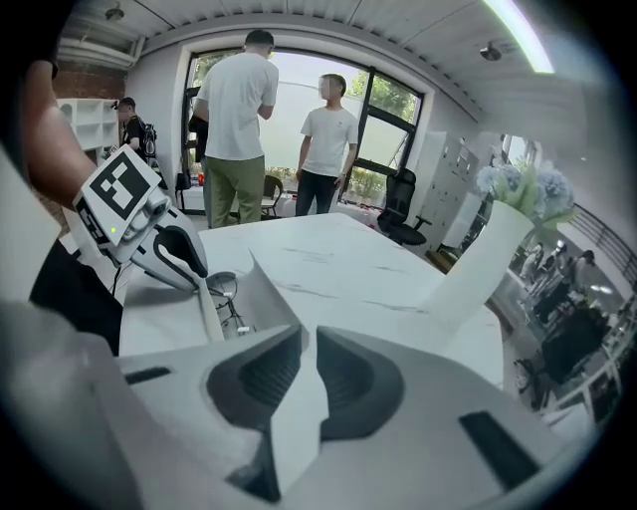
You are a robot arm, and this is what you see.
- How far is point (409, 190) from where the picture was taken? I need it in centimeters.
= 168.7
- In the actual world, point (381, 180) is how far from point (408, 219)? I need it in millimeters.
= 870
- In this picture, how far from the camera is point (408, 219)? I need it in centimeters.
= 199.1
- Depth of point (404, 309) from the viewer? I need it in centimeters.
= 24.5
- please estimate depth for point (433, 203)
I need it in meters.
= 1.779
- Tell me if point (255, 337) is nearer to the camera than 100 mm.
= Yes
